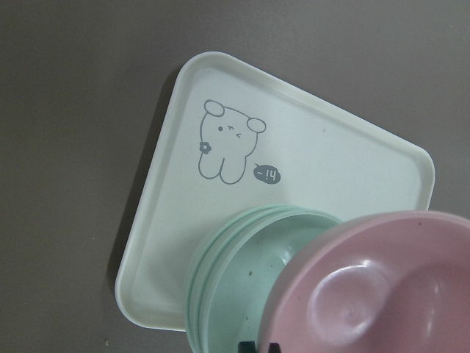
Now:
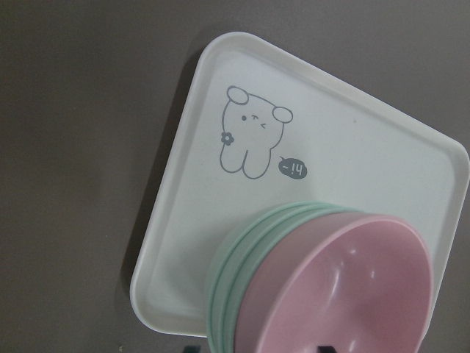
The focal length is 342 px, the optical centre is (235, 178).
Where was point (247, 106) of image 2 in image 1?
[223, 117]
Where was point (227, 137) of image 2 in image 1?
[205, 146]
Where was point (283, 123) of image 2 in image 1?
[257, 133]
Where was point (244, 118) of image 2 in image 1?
[220, 128]
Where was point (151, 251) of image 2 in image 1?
[135, 252]
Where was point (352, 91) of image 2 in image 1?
[320, 103]
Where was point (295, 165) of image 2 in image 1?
[269, 171]
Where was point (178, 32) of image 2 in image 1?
[158, 52]
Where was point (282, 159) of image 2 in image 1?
[256, 165]
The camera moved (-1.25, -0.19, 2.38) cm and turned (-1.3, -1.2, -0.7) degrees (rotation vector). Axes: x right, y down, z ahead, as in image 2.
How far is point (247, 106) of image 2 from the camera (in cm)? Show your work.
In image 1: (223, 117)
Lens distortion: small
Without the rotation = (223, 117) rotated by (1.3, 1.2, 0.7) degrees = (231, 109)
Disparity in x = 231 - 247 = -16 px
Pixels from centre = 231 - 235 = -4 px
Depth = (focal length × move right - pixels from centre × move ahead) / disparity = (342 × (-1.25) - (-4) × 2.38) / (-16) = (-427.5 - (-9.52)) / (-16) = -417.98 / (-16) = 26.1 cm
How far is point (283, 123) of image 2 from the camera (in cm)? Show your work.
In image 1: (257, 133)
Lens distortion: small
Without the rotation = (257, 133) rotated by (1.3, 1.2, 0.7) degrees = (265, 125)
Disparity in x = 265 - 283 = -18 px
Pixels from centre = 265 - 235 = 30 px
Depth = (focal length × move right - pixels from centre × move ahead) / disparity = (342 × (-1.25) - 30 × 2.38) / (-18) = (-427.5 - 71.4) / (-18) = -498.9 / (-18) = 27.7 cm
